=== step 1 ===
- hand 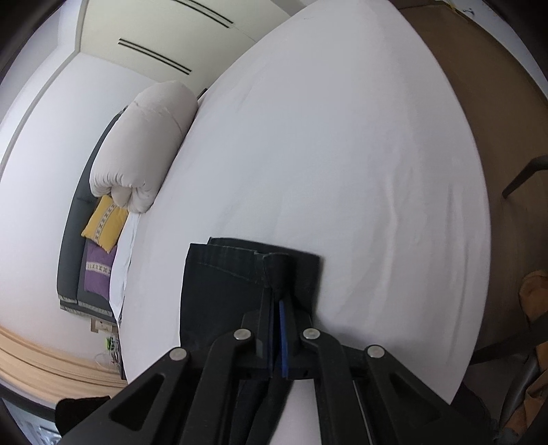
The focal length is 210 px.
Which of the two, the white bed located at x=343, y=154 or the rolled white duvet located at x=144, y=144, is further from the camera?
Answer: rolled white duvet
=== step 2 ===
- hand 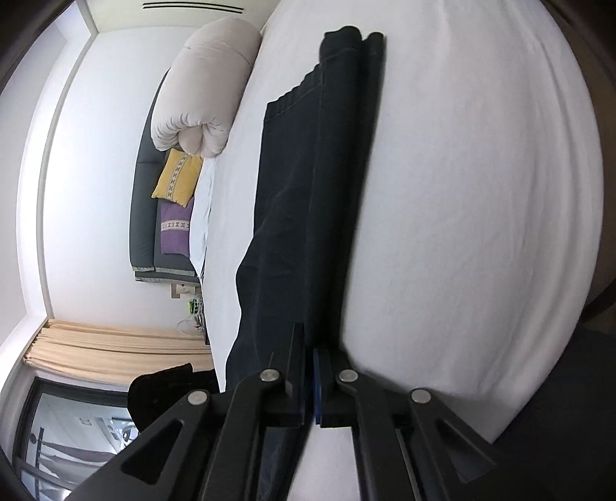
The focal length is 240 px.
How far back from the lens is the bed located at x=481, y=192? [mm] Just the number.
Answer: 61
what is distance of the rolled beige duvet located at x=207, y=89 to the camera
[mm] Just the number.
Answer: 588
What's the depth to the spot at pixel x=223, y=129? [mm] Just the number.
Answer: 785
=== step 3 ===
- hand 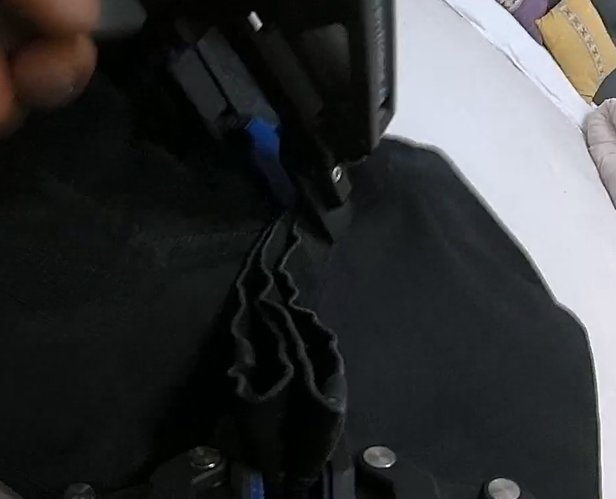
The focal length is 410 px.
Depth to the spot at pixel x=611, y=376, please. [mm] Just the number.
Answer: 330
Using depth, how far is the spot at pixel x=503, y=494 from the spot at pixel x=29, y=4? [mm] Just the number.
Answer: 145
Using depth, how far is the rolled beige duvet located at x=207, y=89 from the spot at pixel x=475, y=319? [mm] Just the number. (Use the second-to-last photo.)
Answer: 920
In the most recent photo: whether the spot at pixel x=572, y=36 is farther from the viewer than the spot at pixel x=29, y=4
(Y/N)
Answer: Y
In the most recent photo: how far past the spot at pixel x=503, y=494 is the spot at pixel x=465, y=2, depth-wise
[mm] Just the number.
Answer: 982
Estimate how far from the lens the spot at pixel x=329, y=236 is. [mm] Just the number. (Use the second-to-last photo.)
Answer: 120
